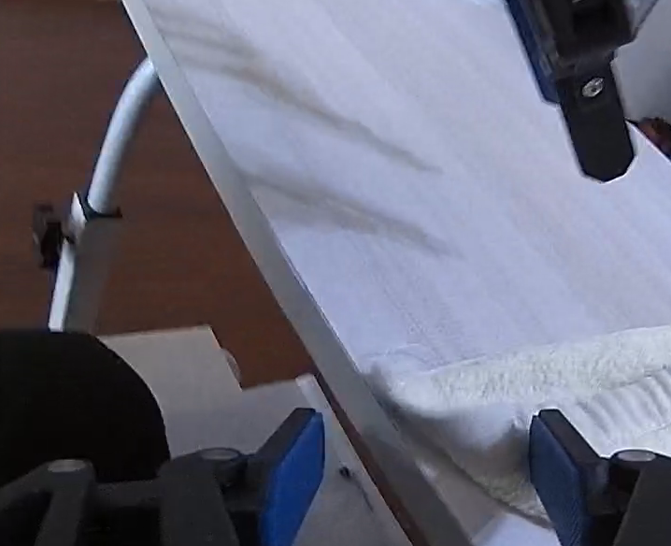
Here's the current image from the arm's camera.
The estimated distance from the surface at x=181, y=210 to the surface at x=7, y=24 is 0.75 m.
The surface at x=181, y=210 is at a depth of 1.30 m.
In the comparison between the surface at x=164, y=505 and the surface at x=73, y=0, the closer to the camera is the surface at x=164, y=505.
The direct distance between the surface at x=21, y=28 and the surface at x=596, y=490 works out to 1.77 m.
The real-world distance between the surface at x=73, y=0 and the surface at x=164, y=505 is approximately 1.95 m.
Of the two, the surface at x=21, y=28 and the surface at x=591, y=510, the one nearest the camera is the surface at x=591, y=510.
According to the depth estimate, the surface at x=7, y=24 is 1.51 m from the camera.
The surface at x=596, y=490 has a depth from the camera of 0.10 m.
